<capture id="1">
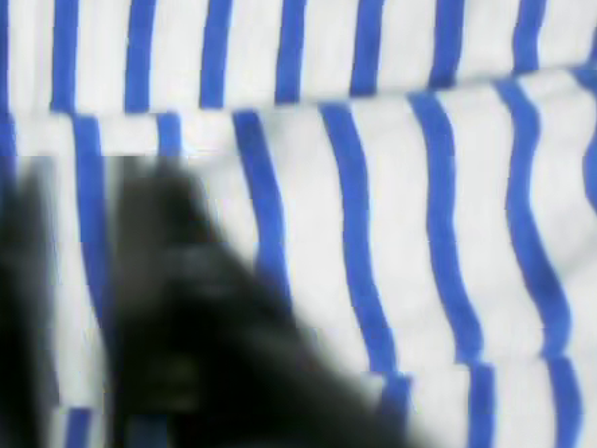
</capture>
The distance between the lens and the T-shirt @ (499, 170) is 16.8 cm.
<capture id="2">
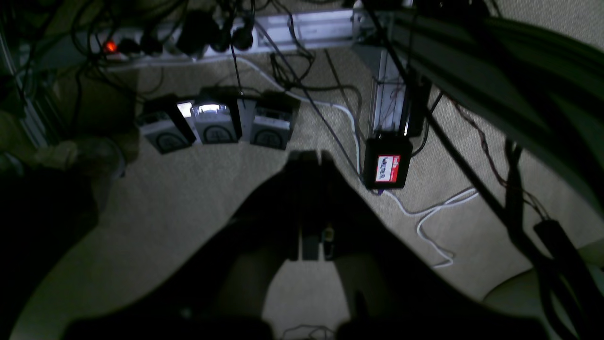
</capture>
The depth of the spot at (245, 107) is 58.2 cm.
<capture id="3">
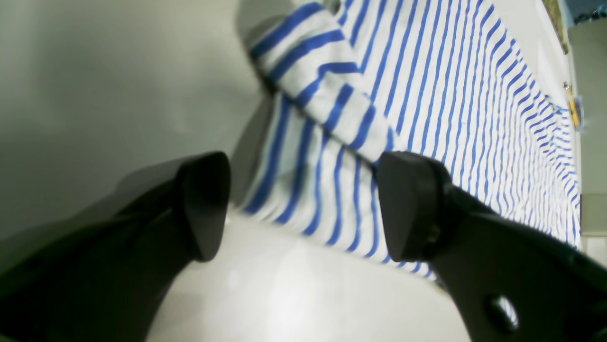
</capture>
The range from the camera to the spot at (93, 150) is 8.7 cm.
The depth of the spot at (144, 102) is 9.7 cm.
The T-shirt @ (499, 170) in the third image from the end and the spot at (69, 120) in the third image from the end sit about 8.9 cm from each other.
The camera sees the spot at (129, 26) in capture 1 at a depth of 14.9 cm.
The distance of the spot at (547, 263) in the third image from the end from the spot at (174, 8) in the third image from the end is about 9.4 cm.
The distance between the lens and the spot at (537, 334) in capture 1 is 17.0 cm.
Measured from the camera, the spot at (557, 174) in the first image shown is 17.2 cm away.
